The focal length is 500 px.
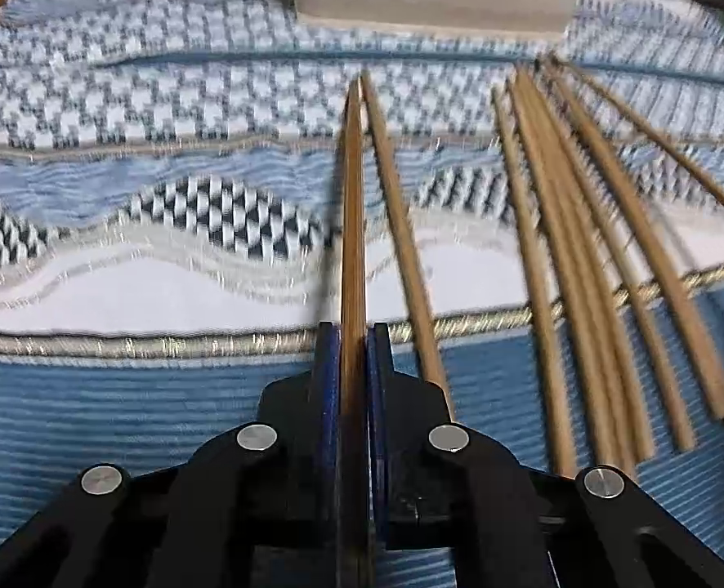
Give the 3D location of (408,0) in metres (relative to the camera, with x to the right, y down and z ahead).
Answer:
(0.029, -0.172, 0.260)

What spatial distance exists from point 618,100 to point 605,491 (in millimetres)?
290

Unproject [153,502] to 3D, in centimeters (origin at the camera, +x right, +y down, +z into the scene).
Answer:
(-3.3, 3.5, 7.3)

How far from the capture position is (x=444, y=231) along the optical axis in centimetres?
21.1

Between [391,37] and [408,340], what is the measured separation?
192 mm

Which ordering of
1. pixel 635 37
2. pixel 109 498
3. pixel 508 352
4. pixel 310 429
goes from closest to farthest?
1. pixel 109 498
2. pixel 310 429
3. pixel 508 352
4. pixel 635 37

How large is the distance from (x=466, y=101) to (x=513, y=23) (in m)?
0.087

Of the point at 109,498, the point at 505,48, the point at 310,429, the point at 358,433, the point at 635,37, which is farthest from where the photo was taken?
the point at 635,37

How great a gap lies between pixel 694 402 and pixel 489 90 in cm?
20.0

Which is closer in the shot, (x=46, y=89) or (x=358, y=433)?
(x=358, y=433)

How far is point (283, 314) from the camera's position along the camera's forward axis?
0.599 ft

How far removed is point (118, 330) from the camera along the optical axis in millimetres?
168

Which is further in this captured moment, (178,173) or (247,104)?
(247,104)

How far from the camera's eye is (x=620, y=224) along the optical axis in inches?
8.94

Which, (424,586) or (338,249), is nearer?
(424,586)

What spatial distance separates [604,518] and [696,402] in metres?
0.164

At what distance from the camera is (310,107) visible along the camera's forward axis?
0.778 ft

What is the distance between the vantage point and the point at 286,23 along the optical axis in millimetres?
268

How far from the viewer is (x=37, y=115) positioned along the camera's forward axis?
0.677 ft

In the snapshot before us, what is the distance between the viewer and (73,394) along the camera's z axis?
0.505ft

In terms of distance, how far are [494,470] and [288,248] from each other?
5.44 inches

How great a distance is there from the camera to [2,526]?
0.125 meters

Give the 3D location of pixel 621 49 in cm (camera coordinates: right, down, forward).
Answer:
(20.1, -17.8, 31.3)
